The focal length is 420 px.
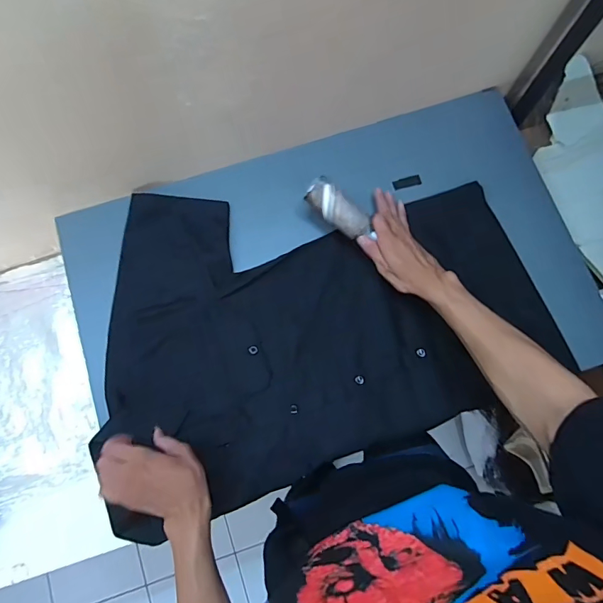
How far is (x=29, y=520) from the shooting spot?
2.455 ft

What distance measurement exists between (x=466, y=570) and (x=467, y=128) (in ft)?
2.225

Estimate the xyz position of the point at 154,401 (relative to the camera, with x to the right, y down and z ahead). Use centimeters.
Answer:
(-22.5, 15.4, 64.7)

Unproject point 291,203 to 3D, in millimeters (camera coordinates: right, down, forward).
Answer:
(-18, -170, 730)

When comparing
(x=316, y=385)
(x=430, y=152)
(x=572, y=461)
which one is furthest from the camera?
(x=430, y=152)

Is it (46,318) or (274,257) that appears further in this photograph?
(46,318)

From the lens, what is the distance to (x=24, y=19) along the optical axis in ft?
2.007

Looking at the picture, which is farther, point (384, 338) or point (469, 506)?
point (384, 338)

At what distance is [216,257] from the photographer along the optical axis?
0.701 metres

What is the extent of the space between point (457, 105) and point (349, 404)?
55.7cm

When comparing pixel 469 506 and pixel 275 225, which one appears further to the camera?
pixel 275 225

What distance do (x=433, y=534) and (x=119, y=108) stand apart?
29.94 inches

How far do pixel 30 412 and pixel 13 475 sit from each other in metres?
0.112

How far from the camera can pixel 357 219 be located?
65.0cm

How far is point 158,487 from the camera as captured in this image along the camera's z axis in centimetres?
53.7

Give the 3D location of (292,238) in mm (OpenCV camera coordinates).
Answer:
(-15, -106, 713)

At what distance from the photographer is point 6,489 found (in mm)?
760

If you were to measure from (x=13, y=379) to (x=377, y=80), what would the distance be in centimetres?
88.0

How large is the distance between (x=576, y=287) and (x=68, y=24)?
904 mm

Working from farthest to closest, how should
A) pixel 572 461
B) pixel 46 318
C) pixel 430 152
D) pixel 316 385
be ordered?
1. pixel 46 318
2. pixel 430 152
3. pixel 316 385
4. pixel 572 461

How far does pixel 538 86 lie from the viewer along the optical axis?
2.322ft

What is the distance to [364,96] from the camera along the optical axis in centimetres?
75.1

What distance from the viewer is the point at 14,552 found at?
0.754 m
